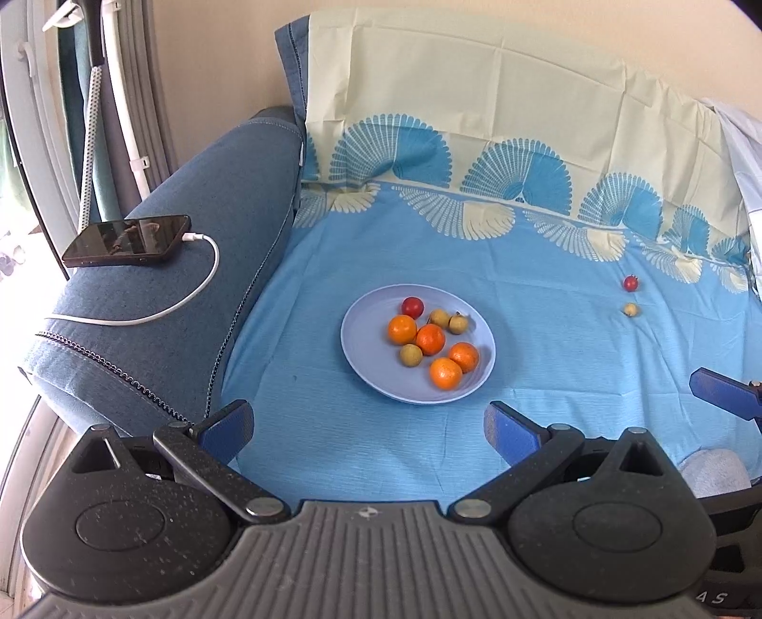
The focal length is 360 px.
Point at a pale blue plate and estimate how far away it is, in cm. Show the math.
Pixel: (371, 355)
Edges: (340, 329), (494, 359)
Span in the image = √((494 - 340)² + (359 - 329)²) = 157 px
Physical span ≈ 19.3 cm
Distance = focal length × physical span / span in the image = 360 × 19.3 / 157 = 44.3 cm
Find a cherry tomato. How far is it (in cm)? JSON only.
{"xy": [411, 306], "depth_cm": 47.1}
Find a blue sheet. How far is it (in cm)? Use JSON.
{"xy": [575, 362], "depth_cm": 43.9}
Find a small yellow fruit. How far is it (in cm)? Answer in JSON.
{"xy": [411, 355], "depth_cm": 41.4}
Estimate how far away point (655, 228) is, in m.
0.66
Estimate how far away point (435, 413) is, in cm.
38.0
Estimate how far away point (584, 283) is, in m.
0.56
